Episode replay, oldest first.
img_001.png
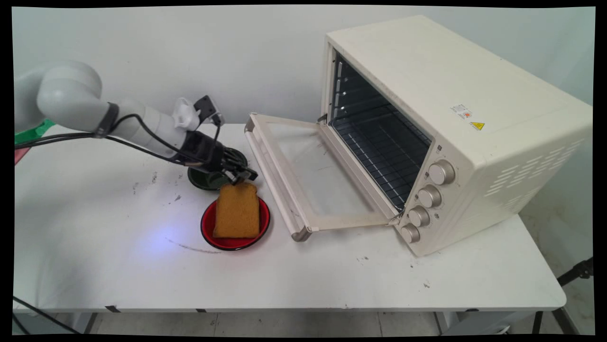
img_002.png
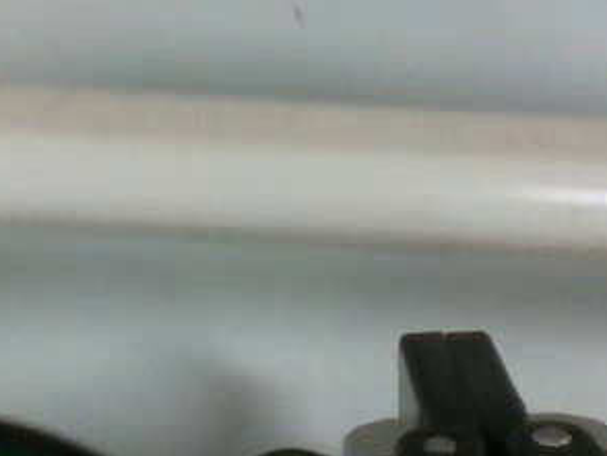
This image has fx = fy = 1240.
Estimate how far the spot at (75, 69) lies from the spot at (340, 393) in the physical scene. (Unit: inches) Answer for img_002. 3.6
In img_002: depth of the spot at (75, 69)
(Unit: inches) 10.8
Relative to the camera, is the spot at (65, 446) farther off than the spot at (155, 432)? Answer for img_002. no
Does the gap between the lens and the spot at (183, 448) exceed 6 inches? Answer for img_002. yes
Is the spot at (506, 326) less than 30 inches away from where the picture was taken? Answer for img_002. yes
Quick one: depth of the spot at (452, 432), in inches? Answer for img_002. 5.8
